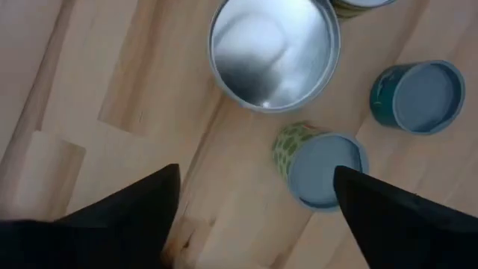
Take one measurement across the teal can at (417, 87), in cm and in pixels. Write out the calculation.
True size ≈ 6.1 cm
Opposite edges: (417, 63), (417, 134)
Size in pixels = 134 − 63 = 71 px
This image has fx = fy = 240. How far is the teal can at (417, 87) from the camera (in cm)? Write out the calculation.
Distance = focal length × true size ÷ size in pixels = 240 × 6.1 ÷ 71 = 20.6 cm
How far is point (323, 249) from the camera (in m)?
0.268
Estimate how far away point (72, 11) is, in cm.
19.5
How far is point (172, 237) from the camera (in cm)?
24.8
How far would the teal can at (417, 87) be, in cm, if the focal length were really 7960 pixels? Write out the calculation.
Distance = focal length × true size ÷ size in pixels = 7960 × 6.1 ÷ 71 = 683.9 cm
